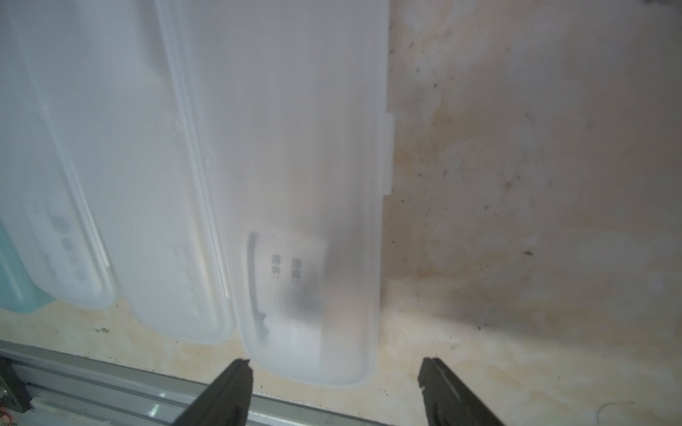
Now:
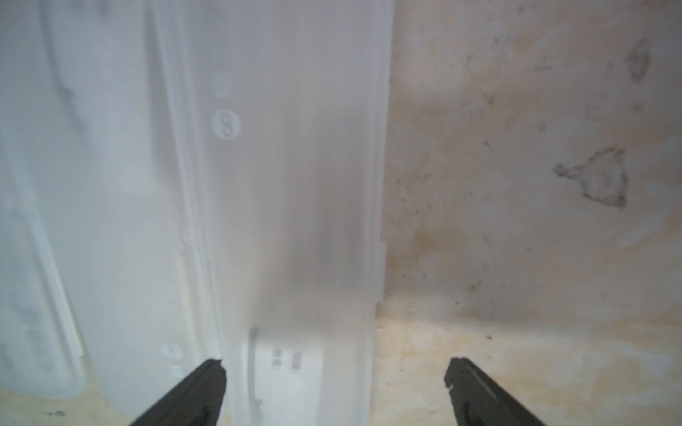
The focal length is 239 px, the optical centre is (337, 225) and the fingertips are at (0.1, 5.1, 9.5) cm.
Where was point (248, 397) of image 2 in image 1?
[251, 308]
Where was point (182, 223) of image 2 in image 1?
[174, 111]
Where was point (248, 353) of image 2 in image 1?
[248, 259]
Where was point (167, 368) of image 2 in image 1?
[176, 276]
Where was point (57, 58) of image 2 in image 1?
out of view
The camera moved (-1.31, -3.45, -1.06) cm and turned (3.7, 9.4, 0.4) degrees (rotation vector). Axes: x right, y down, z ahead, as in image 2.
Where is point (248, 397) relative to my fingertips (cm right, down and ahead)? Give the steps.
Match in image 1: (251, 308)
Lens distortion: small, but non-square pixels can throw off triangulation
Depth ≈ 12.6 cm
Right of the camera ≈ -4.7 cm
Down from the camera ≈ 8.5 cm
Offset = (right, down, depth) − fingertips = (-4.7, 8.5, 12.6) − (0.1, 5.1, 9.5) = (-4.8, 3.4, 3.1) cm
Would closing now pinch that exact spot? no
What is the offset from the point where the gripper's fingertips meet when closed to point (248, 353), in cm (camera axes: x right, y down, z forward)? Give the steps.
Match in image 1: (248, 259)
Lens distortion: small, but non-square pixels can throw off triangulation
Depth ≈ 12.0 cm
Right of the camera ≈ -4.5 cm
Down from the camera ≈ 6.0 cm
Offset = (right, down, depth) − fingertips = (-4.5, 6.0, 12.0) − (0.1, 5.1, 9.5) = (-4.6, 0.9, 2.5) cm
Would closing now pinch that exact spot? no
